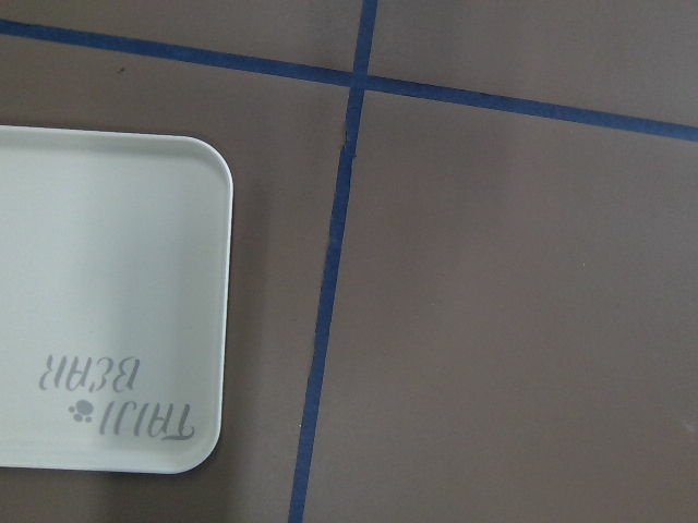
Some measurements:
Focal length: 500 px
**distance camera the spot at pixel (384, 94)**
351mm

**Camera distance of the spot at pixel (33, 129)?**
334mm

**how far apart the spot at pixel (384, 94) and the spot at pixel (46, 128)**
230mm

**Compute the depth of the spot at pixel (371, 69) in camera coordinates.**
350mm

